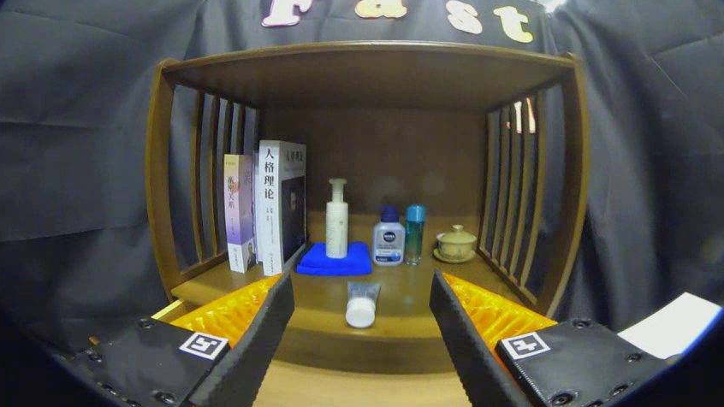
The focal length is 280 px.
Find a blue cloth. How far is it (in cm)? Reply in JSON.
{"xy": [317, 265], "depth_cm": 46.4}
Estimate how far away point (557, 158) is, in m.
0.973
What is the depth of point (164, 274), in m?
0.305
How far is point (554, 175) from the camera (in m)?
0.967
